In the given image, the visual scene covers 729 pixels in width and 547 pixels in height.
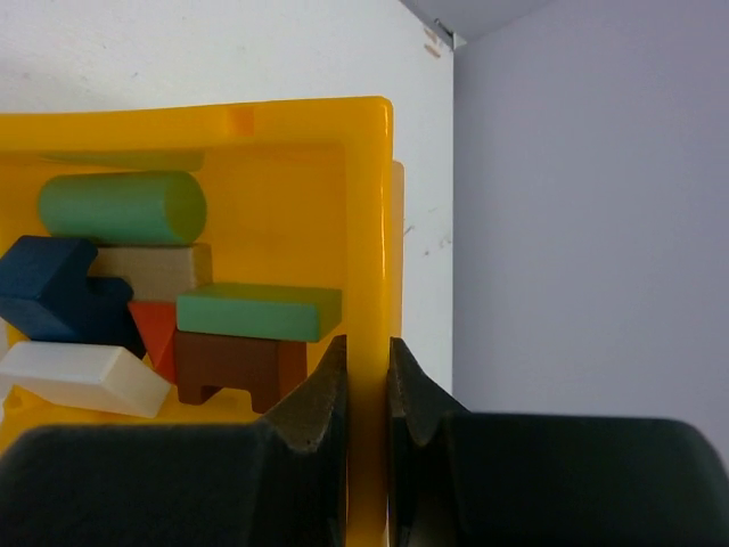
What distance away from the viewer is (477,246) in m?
0.505

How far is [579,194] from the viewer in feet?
1.428

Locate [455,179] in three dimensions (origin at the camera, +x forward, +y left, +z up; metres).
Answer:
(0.537, -0.097, 0.121)

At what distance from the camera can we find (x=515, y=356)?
0.463 metres

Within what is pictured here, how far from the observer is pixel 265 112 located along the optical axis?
0.103 metres

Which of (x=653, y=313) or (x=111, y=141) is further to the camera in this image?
(x=653, y=313)

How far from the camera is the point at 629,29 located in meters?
0.419

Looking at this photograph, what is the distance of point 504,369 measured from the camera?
46.8cm

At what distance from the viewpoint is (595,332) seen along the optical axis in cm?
41.6

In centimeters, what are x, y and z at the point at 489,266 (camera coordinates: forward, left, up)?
(49.3, -12.7, 1.6)

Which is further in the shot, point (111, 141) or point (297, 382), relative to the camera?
point (297, 382)

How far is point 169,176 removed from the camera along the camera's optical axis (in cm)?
14.9

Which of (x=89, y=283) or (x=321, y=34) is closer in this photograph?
(x=89, y=283)

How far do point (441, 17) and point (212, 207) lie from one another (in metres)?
0.466

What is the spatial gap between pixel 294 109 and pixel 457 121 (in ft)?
1.576

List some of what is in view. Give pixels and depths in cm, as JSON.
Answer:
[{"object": "yellow bin", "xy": [370, 228], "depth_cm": 10.5}, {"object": "green flat block", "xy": [260, 311], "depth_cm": 14.2}, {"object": "green cylinder", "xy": [122, 207], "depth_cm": 14.6}, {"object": "tan block", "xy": [154, 270], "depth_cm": 15.8}, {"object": "red block", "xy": [154, 331], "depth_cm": 15.4}, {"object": "navy block", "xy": [51, 291], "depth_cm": 13.3}]

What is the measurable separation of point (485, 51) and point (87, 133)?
52.0 cm

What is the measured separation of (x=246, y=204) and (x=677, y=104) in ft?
1.316
